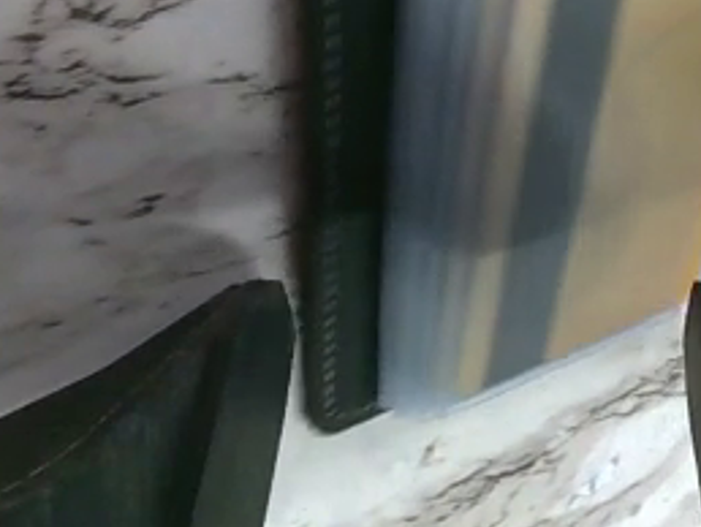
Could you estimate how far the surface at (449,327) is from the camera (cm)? 16.0 cm
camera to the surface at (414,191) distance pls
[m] 0.146 m
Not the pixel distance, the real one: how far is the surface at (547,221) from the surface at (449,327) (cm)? 2.2 cm
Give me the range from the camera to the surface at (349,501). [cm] 19.8 cm
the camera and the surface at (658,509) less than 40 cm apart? yes
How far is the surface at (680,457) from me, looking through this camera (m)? 0.256 m
